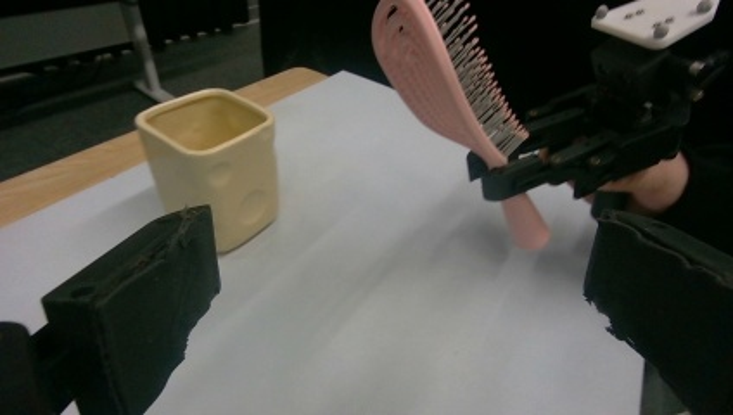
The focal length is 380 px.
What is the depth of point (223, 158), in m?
0.267
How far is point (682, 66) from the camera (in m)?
0.213
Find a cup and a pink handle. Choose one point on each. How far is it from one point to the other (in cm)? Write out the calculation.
Cup: at (206, 132), depth ≈ 33.7 cm
Pink handle: at (528, 227), depth ≈ 28.7 cm
Offset across the image ≈ 28.0 cm
Depth offset = 33.7 − 28.7 = 5.0 cm
Distance = √(offset across the image² + depth offset²) = √(28.0² + 5.0²) = 28.4 cm
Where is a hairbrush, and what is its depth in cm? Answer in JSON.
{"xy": [431, 56], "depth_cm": 18.2}
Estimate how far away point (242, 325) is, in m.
0.284
